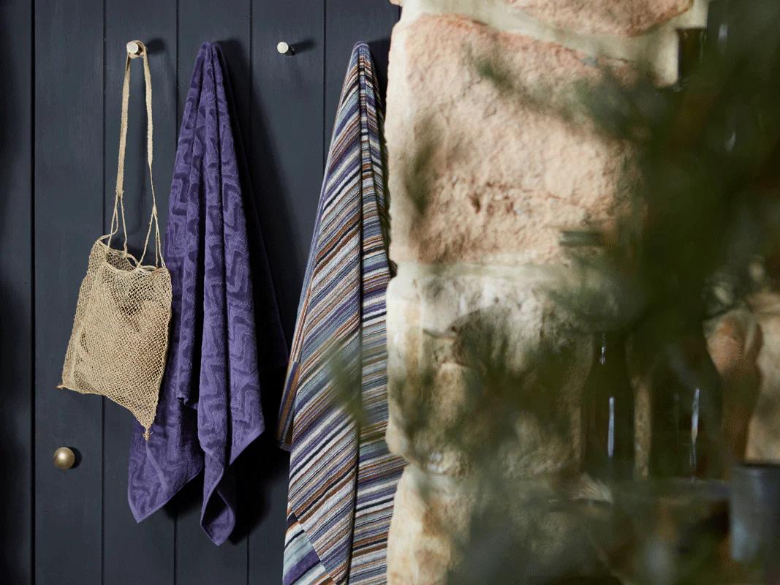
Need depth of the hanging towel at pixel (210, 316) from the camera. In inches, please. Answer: 72.3 in or so.
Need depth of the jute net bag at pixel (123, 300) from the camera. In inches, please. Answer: 74.0 in or so.
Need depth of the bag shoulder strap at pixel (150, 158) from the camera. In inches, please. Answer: 75.6 in or so.
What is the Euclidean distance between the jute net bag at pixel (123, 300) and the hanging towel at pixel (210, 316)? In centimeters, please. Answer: I'd say 16.2 cm.
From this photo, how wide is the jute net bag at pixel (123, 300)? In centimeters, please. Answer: Looks like 15.3 cm.
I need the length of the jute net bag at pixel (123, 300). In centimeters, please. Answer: close to 60.9 cm
